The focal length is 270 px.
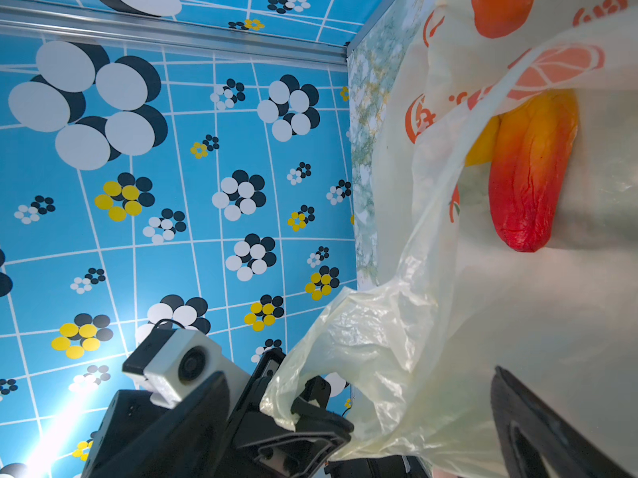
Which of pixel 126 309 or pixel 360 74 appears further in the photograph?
pixel 126 309

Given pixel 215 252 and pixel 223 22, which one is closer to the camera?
pixel 223 22

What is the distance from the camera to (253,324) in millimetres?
719

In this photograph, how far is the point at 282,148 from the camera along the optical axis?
2.165ft

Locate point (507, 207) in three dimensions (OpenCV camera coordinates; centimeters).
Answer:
(15.2, -2.4, 19.6)

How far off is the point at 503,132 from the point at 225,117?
0.576 m

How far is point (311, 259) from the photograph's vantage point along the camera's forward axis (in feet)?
2.382

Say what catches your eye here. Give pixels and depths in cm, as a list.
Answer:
- mango (529, 174): 17.8 cm

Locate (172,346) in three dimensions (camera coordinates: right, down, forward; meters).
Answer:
(-0.091, 0.064, 0.188)

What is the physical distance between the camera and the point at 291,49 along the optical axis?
602 millimetres

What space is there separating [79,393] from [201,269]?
13.05 inches

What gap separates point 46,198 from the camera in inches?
22.71

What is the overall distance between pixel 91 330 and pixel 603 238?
32.90 inches

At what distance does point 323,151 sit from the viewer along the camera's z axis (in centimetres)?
68.4

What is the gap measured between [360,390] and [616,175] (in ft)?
0.716

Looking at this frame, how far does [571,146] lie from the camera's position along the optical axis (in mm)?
170

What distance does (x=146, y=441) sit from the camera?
0.226 feet

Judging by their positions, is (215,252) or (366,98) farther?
(215,252)
